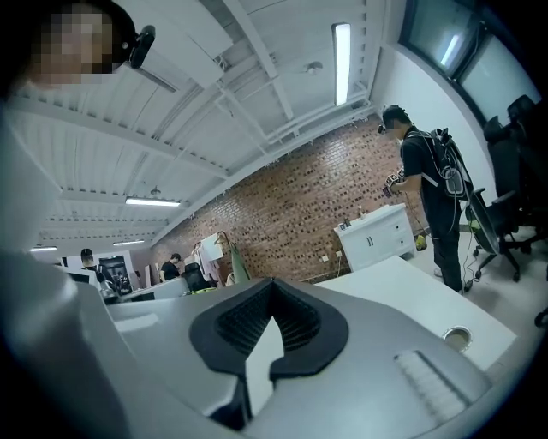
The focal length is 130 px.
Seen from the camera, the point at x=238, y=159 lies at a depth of 2.53 metres.
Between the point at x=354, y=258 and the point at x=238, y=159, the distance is 2.72 metres.
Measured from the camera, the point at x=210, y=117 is 1.41 metres away.
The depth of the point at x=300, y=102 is 1.62 metres.
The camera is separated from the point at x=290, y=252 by 2.22 metres.
